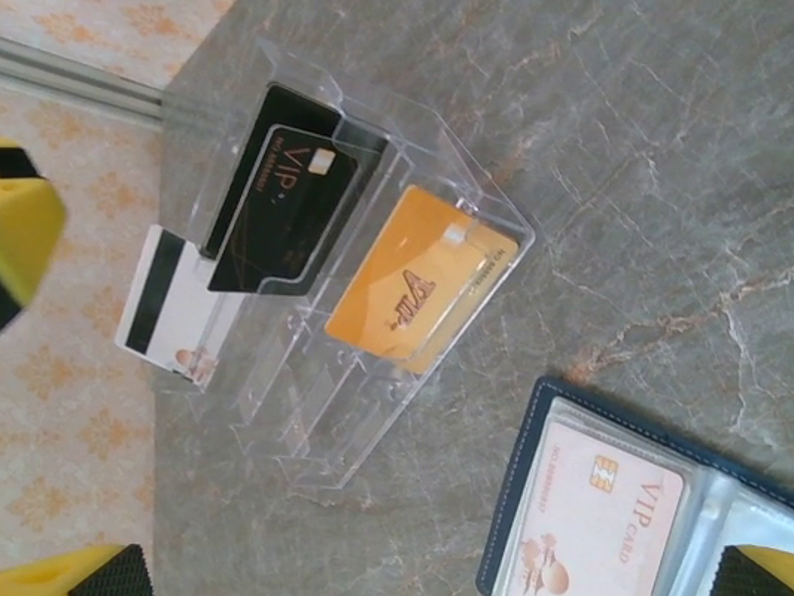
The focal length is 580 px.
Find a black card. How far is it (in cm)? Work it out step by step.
Position in the image: (274, 252)
Opposite edges: (243, 204), (332, 238)
Size in pixels = sqrt((332 - 243)^2 + (238 - 204)^2) = 95 px
True size ≈ 4.1 cm
Depth = focal length * true size / size in pixels = 580 * 4.1 / 95 = 25.0 cm
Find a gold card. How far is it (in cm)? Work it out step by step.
Position in the image: (437, 261)
Opposite edges: (368, 256), (468, 315)
Size in pixels = sqrt((468 - 368)^2 + (315 - 256)^2) = 116 px
True size ≈ 5.4 cm
Depth = focal length * true size / size in pixels = 580 * 5.4 / 116 = 27.0 cm
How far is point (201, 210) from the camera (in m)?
0.552
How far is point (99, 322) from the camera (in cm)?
66.9
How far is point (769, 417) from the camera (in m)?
0.177
